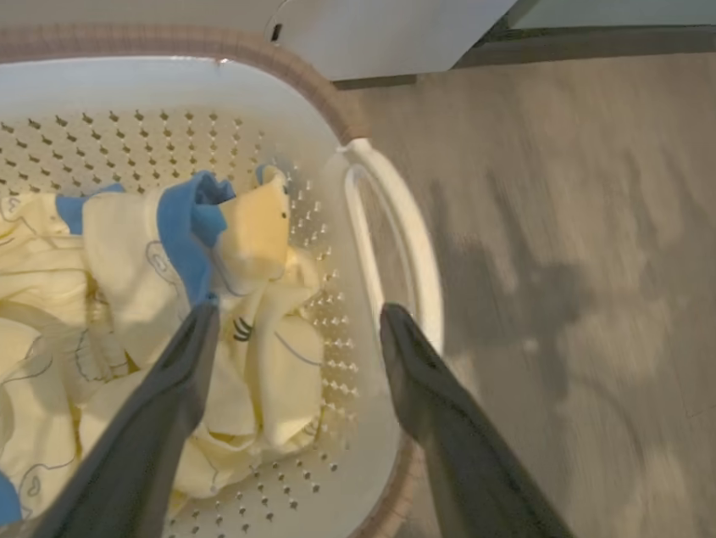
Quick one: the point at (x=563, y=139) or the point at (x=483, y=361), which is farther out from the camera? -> The point at (x=563, y=139).
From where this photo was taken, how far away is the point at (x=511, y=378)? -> 0.396 m.
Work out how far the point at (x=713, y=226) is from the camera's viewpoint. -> 0.535 m.
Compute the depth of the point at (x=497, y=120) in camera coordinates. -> 0.426 m.
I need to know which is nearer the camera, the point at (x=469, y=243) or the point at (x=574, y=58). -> The point at (x=469, y=243).
